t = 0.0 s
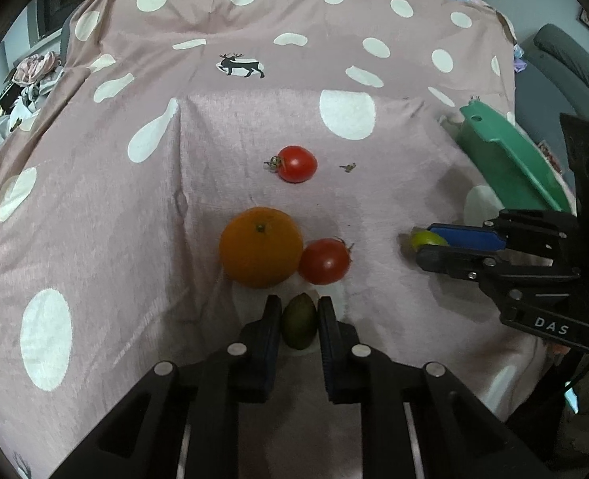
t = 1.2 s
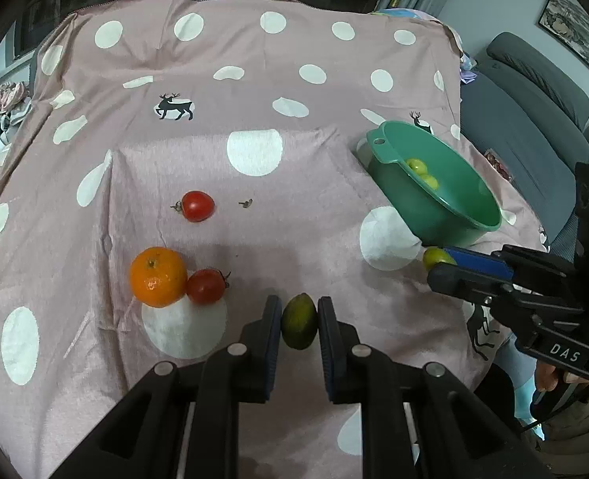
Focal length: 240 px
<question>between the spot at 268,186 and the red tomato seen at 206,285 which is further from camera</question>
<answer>It's the spot at 268,186.</answer>
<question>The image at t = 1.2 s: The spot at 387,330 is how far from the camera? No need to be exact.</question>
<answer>That's 19 centimeters.</answer>
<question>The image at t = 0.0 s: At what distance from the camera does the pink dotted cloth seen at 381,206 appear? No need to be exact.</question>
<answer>The pink dotted cloth seen at 381,206 sits about 18 centimeters away.</answer>
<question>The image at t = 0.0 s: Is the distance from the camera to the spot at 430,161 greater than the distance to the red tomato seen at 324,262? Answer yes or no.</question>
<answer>Yes</answer>
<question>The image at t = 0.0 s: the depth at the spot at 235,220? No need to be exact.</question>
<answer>The spot at 235,220 sits about 12 centimeters away.</answer>
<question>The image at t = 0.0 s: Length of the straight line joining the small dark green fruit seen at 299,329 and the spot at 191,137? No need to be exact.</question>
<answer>Around 15 centimeters.</answer>
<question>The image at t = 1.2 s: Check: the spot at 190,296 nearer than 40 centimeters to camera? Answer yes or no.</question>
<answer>Yes</answer>
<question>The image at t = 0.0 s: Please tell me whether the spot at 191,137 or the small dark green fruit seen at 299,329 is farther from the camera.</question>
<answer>It's the spot at 191,137.</answer>
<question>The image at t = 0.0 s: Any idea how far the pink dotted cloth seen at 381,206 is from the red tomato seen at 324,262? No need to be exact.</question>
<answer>approx 8 centimeters</answer>
